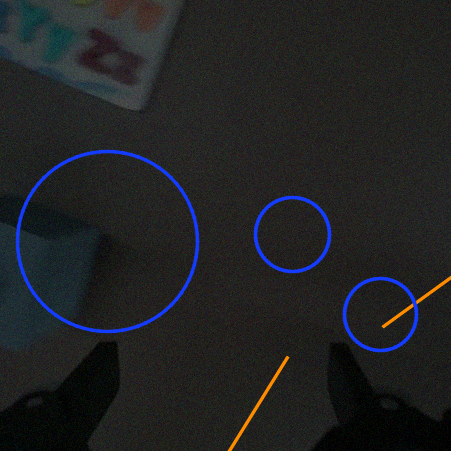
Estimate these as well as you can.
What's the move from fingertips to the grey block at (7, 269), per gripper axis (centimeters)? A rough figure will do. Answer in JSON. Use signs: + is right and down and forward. {"right_cm": -17, "down_cm": -1, "forward_cm": 11}
